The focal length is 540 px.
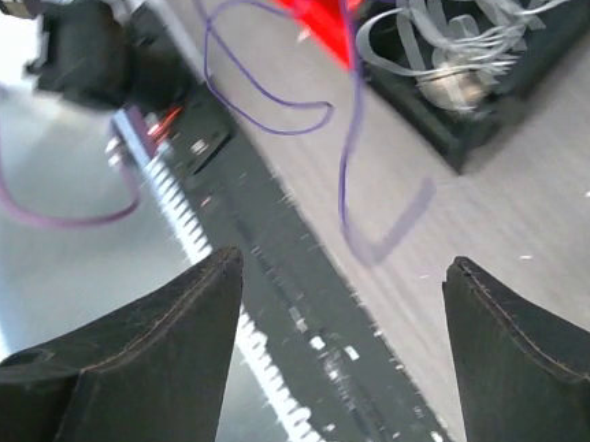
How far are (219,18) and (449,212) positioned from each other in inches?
11.98

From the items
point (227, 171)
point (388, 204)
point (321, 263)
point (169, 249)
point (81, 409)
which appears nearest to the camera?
point (81, 409)

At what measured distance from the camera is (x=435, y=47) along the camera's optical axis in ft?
1.271

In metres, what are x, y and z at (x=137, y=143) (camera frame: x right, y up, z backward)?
(-0.168, 0.084, -0.593)

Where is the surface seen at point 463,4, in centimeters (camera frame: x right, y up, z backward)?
(12.3, 15.8, -37.4)

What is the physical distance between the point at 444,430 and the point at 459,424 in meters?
0.013

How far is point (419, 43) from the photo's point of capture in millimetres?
387

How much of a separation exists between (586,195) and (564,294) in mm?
69

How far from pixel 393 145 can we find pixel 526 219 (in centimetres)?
11.8

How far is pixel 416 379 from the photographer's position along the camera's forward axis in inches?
16.01

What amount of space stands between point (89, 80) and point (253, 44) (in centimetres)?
14.8

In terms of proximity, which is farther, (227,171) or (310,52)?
(227,171)

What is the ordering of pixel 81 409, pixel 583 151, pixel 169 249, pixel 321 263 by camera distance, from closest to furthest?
pixel 81 409 < pixel 583 151 < pixel 321 263 < pixel 169 249

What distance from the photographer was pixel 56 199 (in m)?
0.679

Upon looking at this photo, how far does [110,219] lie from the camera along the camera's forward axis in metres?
0.619

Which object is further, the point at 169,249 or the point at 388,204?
the point at 169,249

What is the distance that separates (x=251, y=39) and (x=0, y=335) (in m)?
0.526

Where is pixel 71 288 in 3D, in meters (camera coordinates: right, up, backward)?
(-0.258, -0.078, -0.657)

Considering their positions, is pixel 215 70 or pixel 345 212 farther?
pixel 215 70

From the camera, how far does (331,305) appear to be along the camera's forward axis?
45.1 cm

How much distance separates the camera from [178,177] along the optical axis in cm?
55.6

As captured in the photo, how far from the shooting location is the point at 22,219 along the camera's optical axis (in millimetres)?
721

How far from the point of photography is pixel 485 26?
0.369 metres
